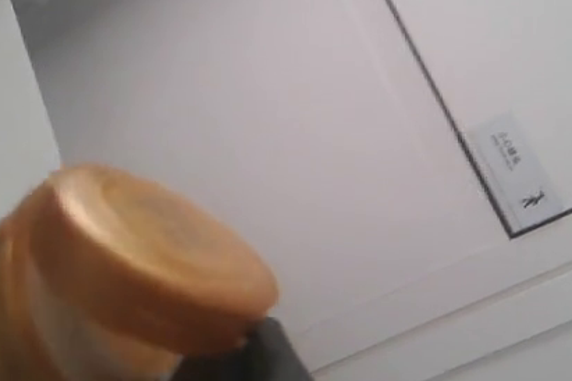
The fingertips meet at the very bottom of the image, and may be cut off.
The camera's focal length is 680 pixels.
**Question:** Where do I need to move, side to side and up and down, to be pointing at the bottle at x=50, y=328? Report lengths in cm. Don't use digits.
**Answer:** Three centimetres left, then two centimetres up.

